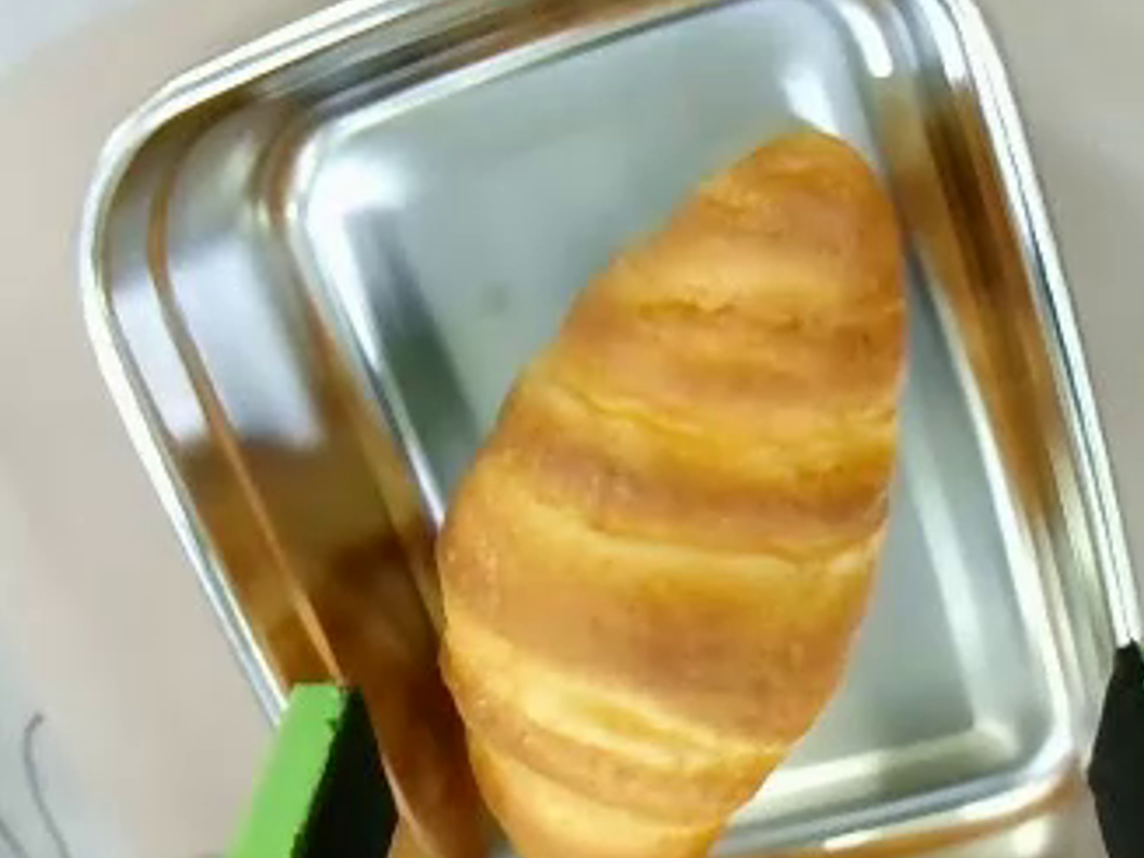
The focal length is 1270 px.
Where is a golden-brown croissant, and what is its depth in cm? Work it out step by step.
Pixel: (680, 499)
Edge pixels: (502, 413), (867, 614)
Size in the image = √((867 - 502)² + (614 - 413)²) = 417 px
Physical size ≈ 6.2 cm
Depth = focal length × physical size / size in the image = 1270 × 6.2 / 417 = 18.9 cm
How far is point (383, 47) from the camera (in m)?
0.169
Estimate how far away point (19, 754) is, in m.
1.454
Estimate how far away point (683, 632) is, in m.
0.177
